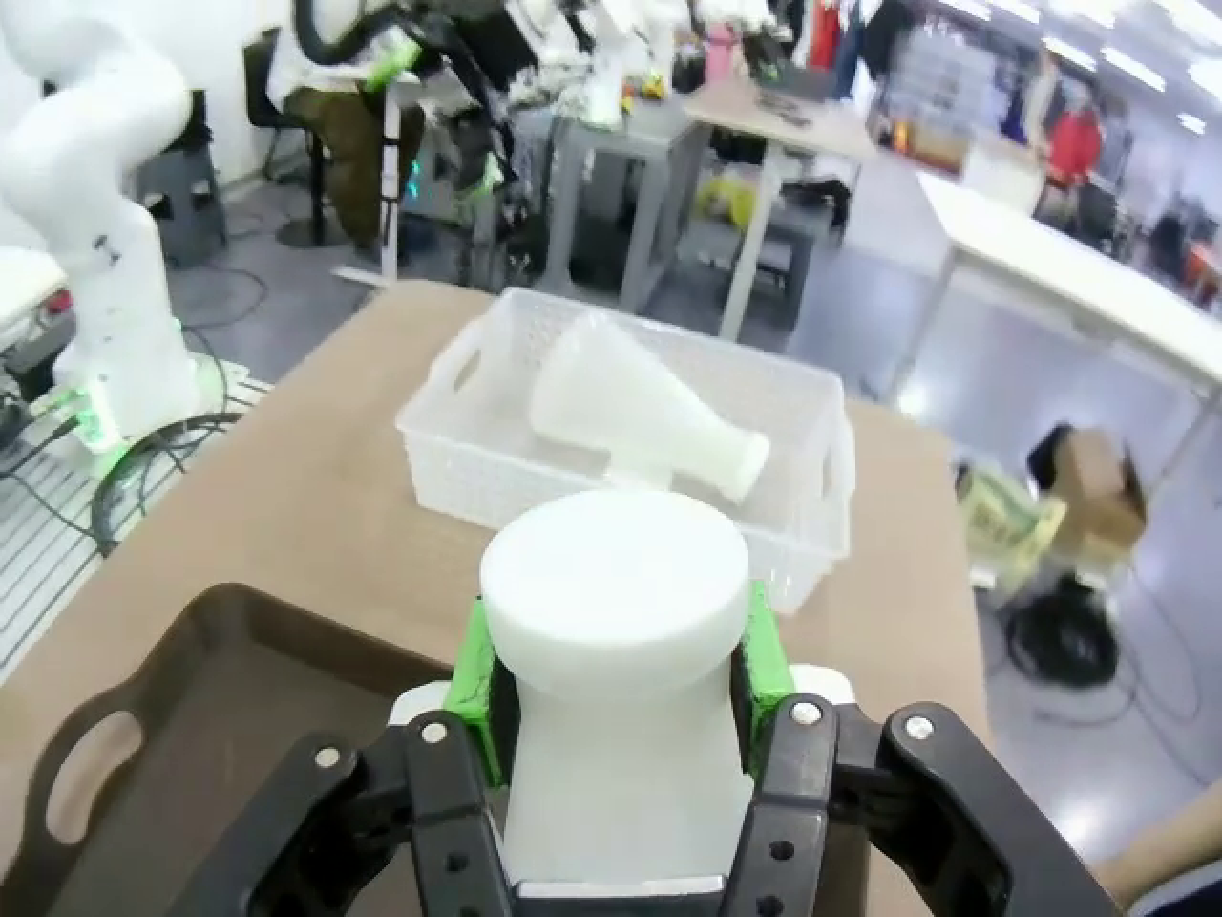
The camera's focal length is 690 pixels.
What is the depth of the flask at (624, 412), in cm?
48.6
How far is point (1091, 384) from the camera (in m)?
3.07
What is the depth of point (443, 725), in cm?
10.5
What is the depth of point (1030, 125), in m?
4.02
